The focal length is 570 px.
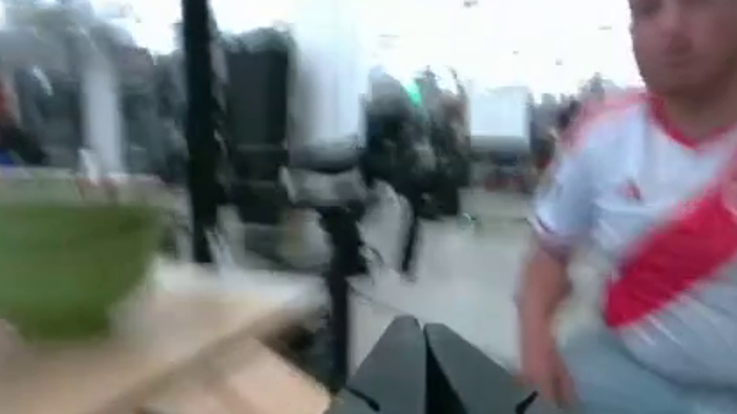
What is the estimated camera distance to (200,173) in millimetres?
795

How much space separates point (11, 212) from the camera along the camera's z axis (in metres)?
0.333

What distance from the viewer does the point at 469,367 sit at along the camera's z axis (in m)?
0.083

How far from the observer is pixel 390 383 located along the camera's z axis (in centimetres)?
7.6

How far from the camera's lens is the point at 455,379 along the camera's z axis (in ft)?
0.259

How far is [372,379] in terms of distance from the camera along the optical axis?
0.255 feet

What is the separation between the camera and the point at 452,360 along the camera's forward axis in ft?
0.279

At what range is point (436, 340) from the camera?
94 millimetres

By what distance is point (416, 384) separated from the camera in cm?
7.6
